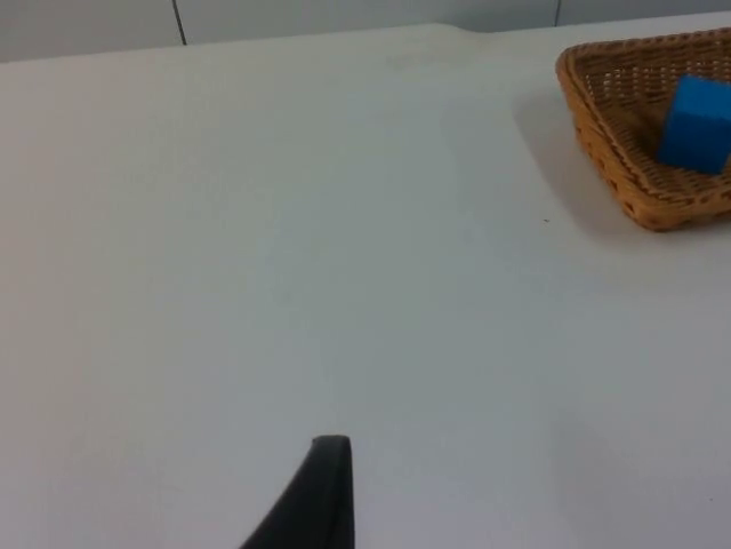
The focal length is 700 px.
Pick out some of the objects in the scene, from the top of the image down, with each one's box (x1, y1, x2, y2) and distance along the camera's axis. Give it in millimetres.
- brown wicker basket: [556, 29, 731, 231]; 617 mm
- blue cube: [657, 75, 731, 175]; 540 mm

